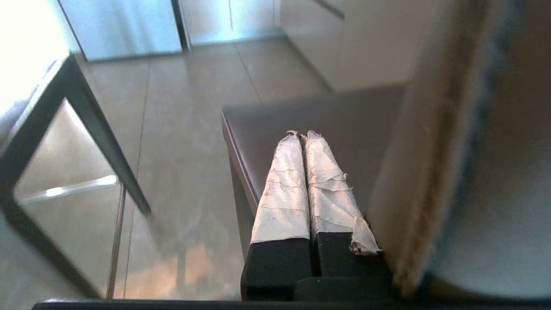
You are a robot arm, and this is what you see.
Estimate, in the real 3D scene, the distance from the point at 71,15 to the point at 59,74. 154.1 centimeters
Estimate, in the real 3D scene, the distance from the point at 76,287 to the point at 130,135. 96.4 centimeters
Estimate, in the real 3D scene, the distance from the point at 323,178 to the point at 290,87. 156.8 centimeters
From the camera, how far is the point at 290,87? 160.8 centimeters
